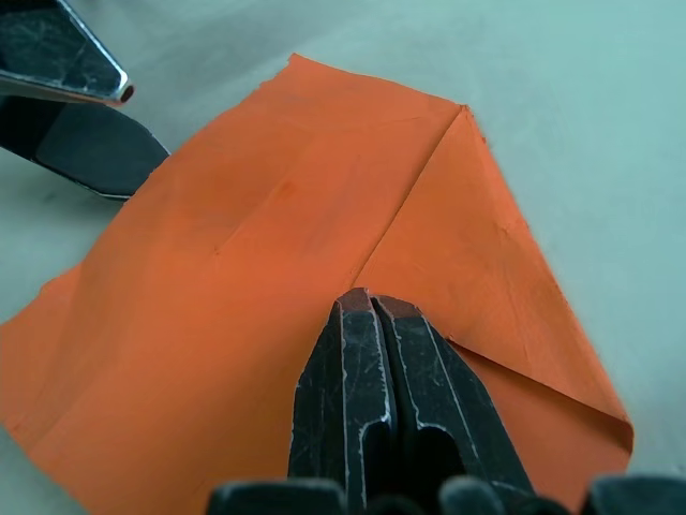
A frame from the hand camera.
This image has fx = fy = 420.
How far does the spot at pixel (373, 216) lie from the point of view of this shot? 0.119 m
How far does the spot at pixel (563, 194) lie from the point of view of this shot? 0.119 m
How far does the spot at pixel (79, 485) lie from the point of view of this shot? 0.090 m
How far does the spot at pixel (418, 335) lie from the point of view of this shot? 0.075 m
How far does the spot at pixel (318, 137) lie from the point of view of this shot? 0.135 m
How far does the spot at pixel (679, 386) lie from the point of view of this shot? 0.089 m
